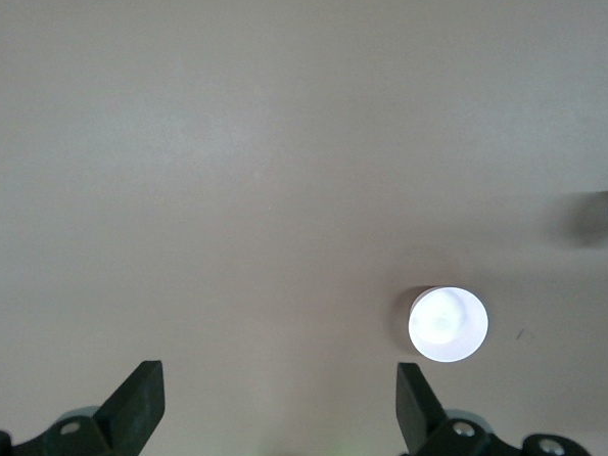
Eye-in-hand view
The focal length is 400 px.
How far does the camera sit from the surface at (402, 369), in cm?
13.8 centimetres.
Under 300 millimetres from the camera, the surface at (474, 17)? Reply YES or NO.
NO.
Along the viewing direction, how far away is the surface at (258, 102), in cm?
60.1 centimetres.
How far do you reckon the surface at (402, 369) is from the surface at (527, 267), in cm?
57.0 centimetres.
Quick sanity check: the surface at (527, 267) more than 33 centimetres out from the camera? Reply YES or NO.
YES.
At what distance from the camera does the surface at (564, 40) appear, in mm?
571 millimetres.
